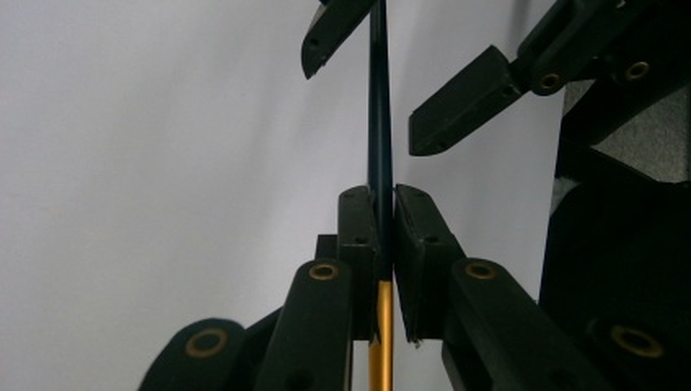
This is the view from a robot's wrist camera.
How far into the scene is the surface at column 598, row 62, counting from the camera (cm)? 10.0
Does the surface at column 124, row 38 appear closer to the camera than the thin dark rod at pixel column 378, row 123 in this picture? No.
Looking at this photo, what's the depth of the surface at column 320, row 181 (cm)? 20.0
